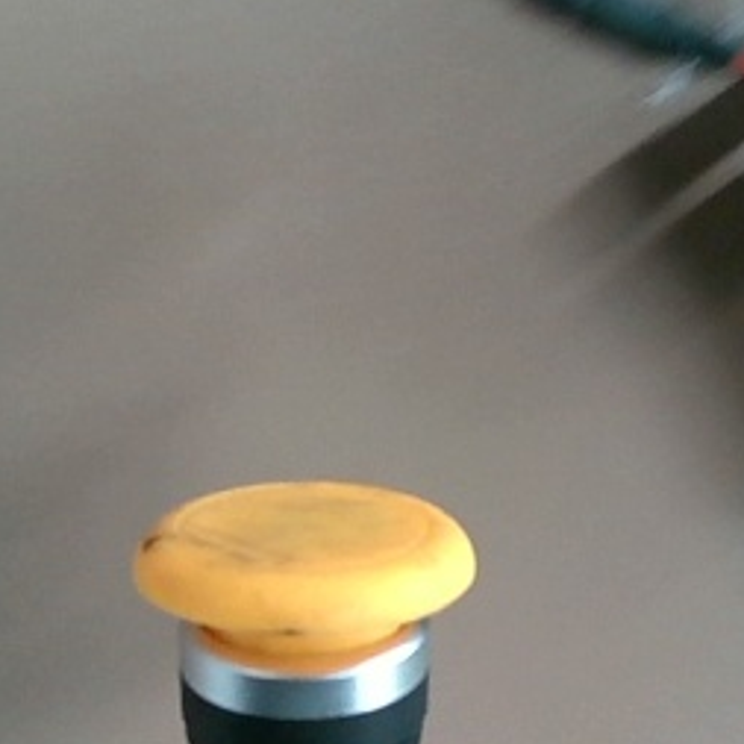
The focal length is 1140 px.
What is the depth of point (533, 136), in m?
0.254
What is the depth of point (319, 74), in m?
0.236
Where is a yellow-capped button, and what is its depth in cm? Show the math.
Pixel: (304, 577)
Opposite edges: (136, 576), (474, 576)
Span in pixels = 474 − 136 = 338 px
True span ≈ 3.7 cm
Distance = focal length × true span ÷ span in pixels = 1140 × 3.7 ÷ 338 = 12.5 cm
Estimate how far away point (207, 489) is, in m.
0.273
